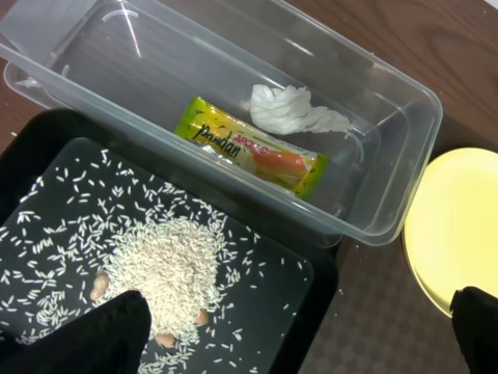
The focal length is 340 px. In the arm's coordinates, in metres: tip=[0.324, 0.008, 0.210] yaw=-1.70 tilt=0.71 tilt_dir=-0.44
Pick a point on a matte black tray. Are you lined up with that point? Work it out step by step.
Matte black tray: at (59, 143)
Going straight down, the gripper lands at: (234, 274)
Error right in the image ≈ -0.151 m
Error up in the image ≈ 0.105 m
Image right, in the arm's axes = (cos(yaw), sin(yaw)) = (cos(-1.70), sin(-1.70)) = (-0.129, -0.992)
Image up, in the arm's axes = (-sin(yaw), cos(yaw)) = (0.992, -0.129)
Move = error right · image right + error up · image up = -0.151 · (-0.129, -0.992) + 0.105 · (0.992, -0.129) = (0.124, 0.136) m
Target = tip + move = (0.324, 0.008) + (0.124, 0.136) = (0.448, 0.144) m
Distance to move = √(0.124² + 0.136²) = 0.184 m
Lined up (within 0.02 m)? 0.184 ≥ 0.02, so no
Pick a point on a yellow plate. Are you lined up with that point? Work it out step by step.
Yellow plate: at (478, 228)
Going straight down, the gripper lands at: (234, 274)
Error right in the image ≈ 0.260 m
Error up in the image ≈ 0.049 m
Image right, in the arm's axes = (cos(yaw), sin(yaw)) = (cos(-1.70), sin(-1.70)) = (-0.129, -0.992)
Image up, in the arm's axes = (-sin(yaw), cos(yaw)) = (0.992, -0.129)
Move = error right · image right + error up · image up = 0.260 · (-0.129, -0.992) + 0.049 · (0.992, -0.129) = (0.015, -0.264) m
Target = tip + move = (0.324, 0.008) + (0.015, -0.264) = (0.339, -0.256) m
Distance to move = √(0.015² + (-0.264)²) = 0.264 m
Lined up (within 0.02 m)? 0.264 ≥ 0.02, so no
